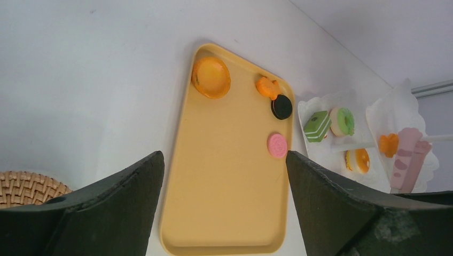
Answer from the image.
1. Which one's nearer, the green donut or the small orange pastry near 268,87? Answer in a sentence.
Of the green donut and the small orange pastry near 268,87, the camera is closer to the small orange pastry.
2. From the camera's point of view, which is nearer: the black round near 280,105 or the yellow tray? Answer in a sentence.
Weighing the black round near 280,105 against the yellow tray for camera distance, the nearer is the yellow tray.
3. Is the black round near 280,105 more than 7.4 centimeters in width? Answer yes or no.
no
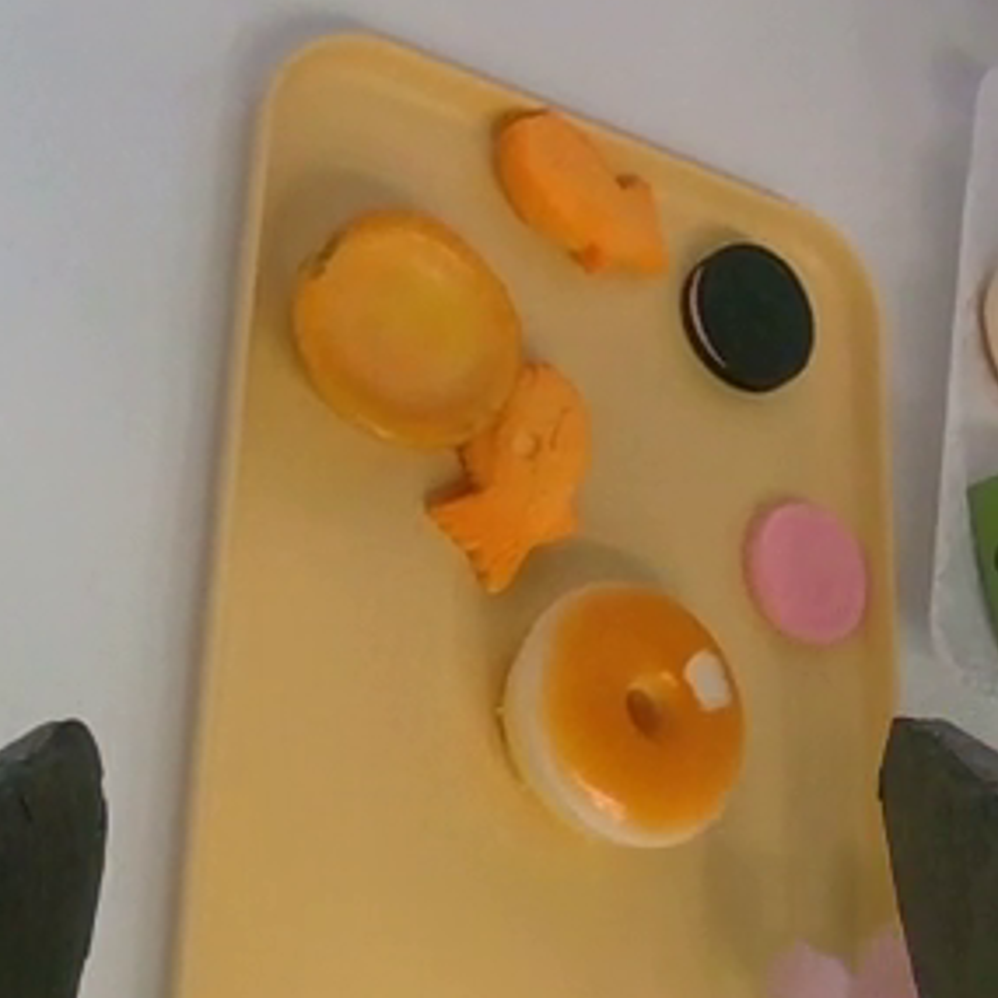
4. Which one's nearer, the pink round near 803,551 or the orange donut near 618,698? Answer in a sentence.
Of the pink round near 803,551 and the orange donut near 618,698, the camera is closer to the orange donut.
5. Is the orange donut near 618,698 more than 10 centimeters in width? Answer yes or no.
no
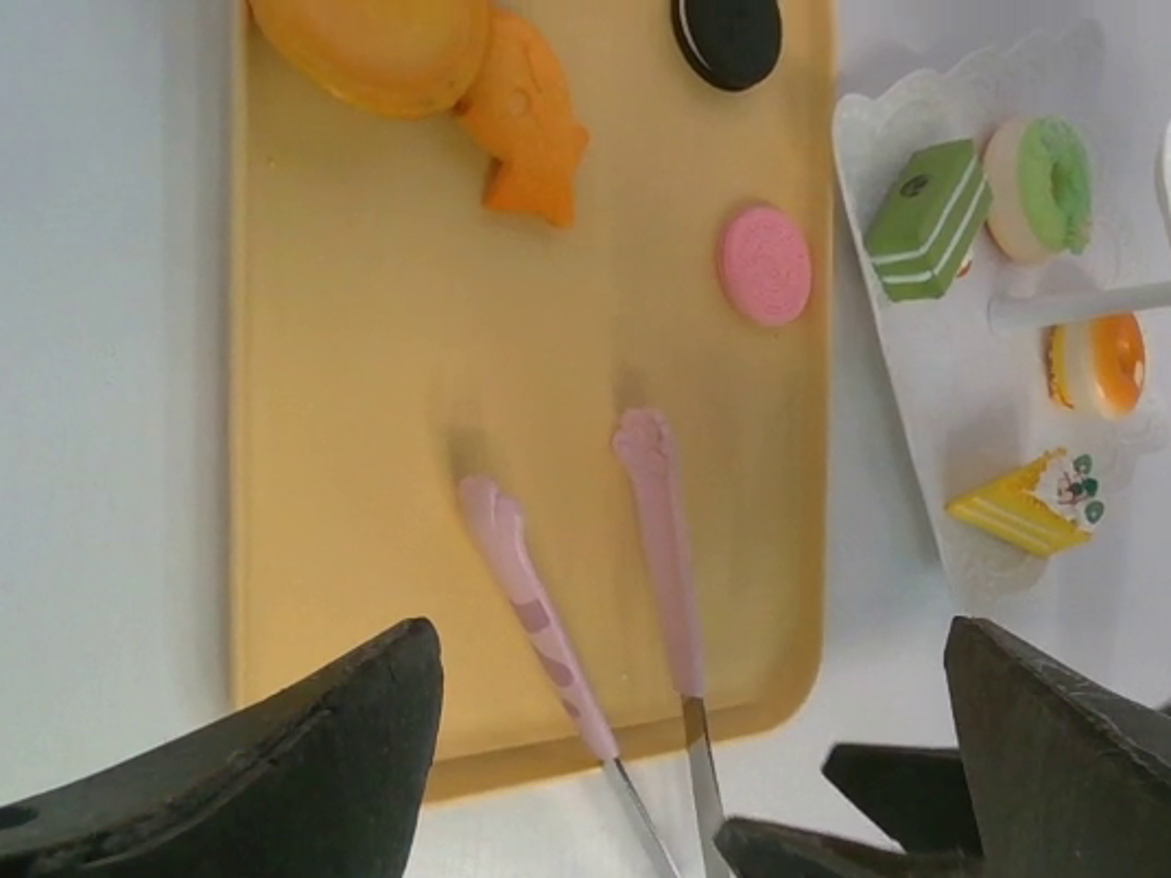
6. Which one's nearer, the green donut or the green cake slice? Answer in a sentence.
Of the green donut and the green cake slice, the camera is closer to the green cake slice.
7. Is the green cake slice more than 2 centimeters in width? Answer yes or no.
yes
